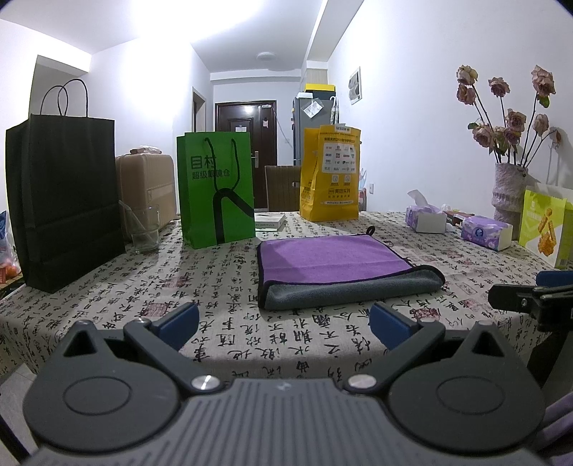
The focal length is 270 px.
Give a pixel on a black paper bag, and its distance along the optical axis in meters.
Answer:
[64,201], 0.369 meters

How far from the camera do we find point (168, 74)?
252.1cm

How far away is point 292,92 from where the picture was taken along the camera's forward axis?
4.588m

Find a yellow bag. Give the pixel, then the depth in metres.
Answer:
(331,172), 0.794 metres

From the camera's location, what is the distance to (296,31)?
2733 millimetres

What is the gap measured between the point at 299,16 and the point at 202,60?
6.447 feet

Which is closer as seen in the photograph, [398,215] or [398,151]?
[398,215]

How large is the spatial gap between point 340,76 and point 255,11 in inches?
52.81

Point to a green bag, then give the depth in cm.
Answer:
(215, 186), 59.8 cm

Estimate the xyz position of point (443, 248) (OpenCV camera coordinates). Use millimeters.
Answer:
(392, 23, 577)

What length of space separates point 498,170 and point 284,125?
4.605 m

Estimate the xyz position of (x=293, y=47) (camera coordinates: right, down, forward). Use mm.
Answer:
(123, -2871, 3255)

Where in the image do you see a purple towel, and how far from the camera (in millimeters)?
[329,258], 522 millimeters

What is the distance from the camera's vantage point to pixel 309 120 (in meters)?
3.209

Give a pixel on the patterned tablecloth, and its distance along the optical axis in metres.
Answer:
(107, 304), 0.338 metres

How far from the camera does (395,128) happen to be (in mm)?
1659

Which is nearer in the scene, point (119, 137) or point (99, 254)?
point (99, 254)

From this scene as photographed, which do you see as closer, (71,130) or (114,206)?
(71,130)

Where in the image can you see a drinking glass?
(143, 233)

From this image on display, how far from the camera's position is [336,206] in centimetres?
84.5

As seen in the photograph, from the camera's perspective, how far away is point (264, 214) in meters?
0.856

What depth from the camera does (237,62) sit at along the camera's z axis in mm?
3792

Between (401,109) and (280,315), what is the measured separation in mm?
1727
